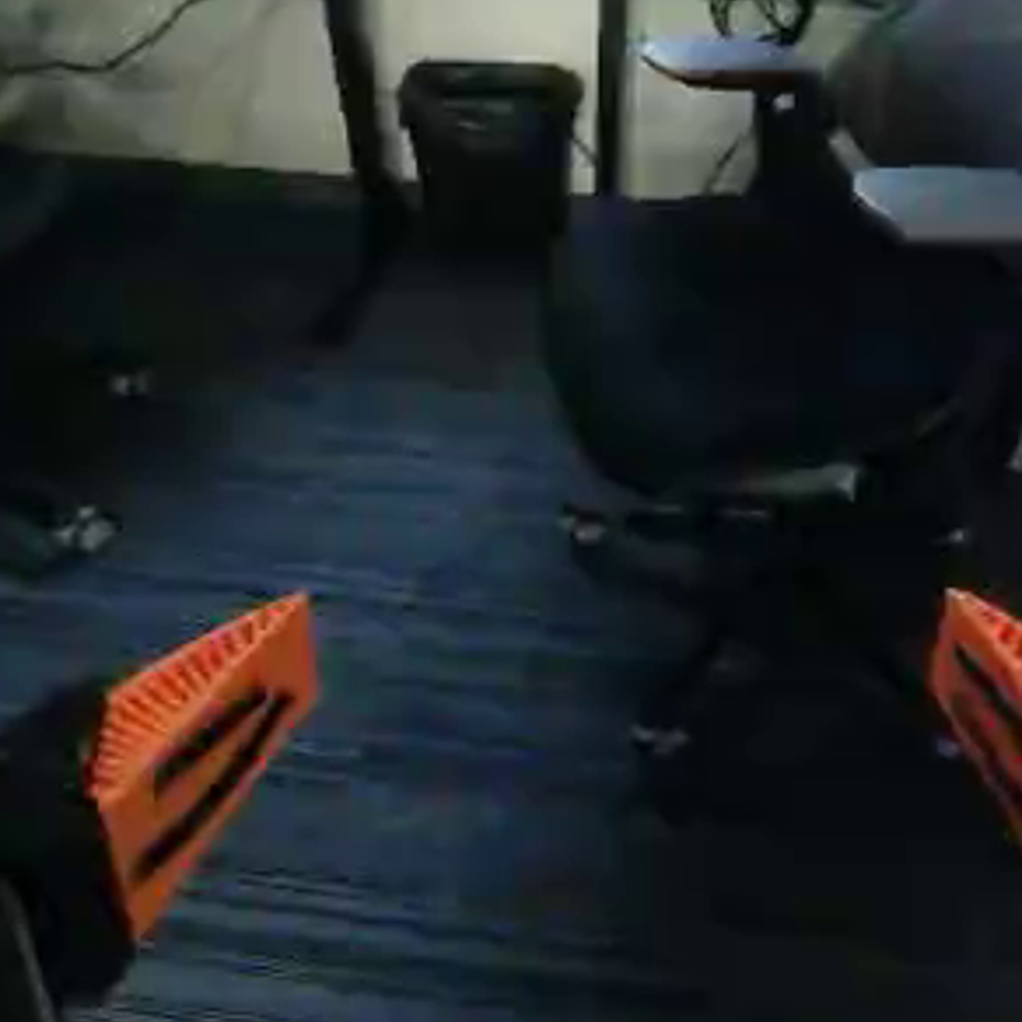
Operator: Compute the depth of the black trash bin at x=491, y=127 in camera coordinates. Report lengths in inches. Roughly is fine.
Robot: 69in
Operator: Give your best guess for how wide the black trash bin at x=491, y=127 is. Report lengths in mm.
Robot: 325mm
